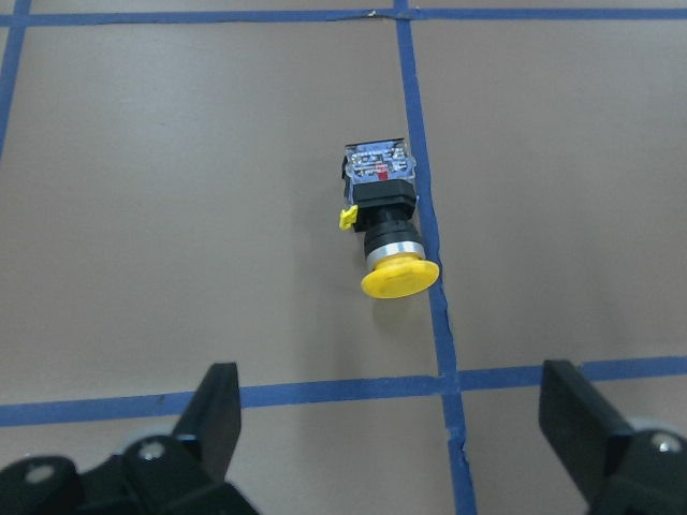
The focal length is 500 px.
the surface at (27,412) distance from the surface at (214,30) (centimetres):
25
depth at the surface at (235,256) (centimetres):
27
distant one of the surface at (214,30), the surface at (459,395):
surface at (214,30)
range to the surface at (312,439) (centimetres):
23
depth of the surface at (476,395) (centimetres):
25
